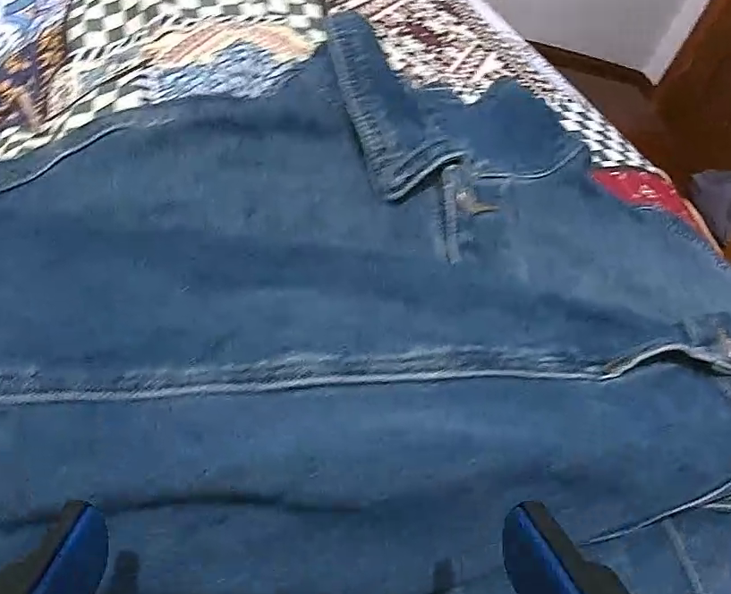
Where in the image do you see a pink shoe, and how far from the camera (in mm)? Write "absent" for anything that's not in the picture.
absent
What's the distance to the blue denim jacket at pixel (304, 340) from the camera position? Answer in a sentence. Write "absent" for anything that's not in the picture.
I'd say 199 mm.
